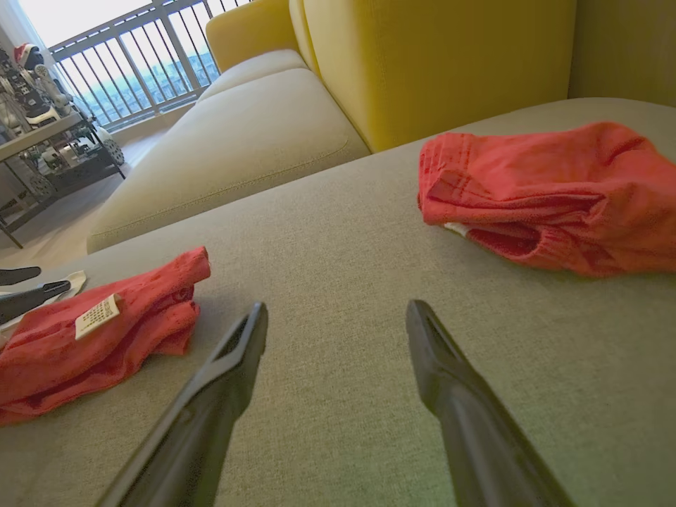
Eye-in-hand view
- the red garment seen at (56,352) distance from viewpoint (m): 0.196
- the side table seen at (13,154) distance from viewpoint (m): 1.678
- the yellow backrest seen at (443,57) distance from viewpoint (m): 0.512
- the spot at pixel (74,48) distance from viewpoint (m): 3.253
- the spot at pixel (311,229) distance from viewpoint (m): 0.301
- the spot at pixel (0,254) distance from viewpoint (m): 1.859
